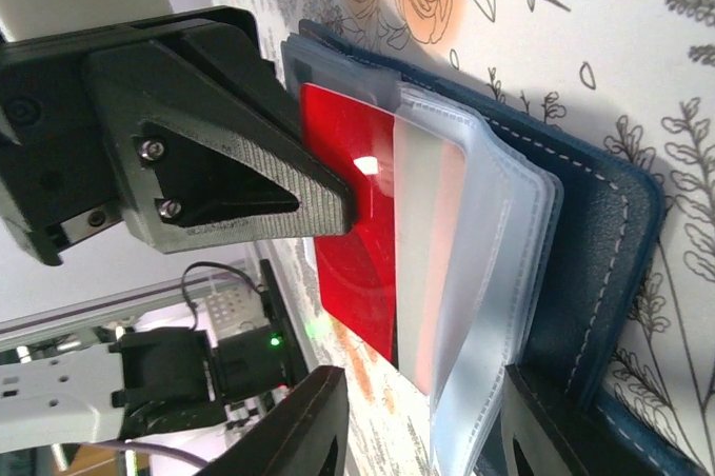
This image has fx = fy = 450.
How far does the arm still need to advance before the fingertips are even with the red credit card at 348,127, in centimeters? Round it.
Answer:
Around 4 centimeters to go.
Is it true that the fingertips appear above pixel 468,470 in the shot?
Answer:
Yes.
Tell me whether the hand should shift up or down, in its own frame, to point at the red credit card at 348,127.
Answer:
For pointing at the red credit card at 348,127, the required vertical shift in the gripper's frame is up.
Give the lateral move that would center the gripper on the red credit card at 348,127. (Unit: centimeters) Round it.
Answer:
Roughly 2 centimeters to the left for the red credit card at 348,127.
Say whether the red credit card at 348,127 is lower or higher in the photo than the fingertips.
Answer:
In the photo, the red credit card at 348,127 appears higher than the fingertips.
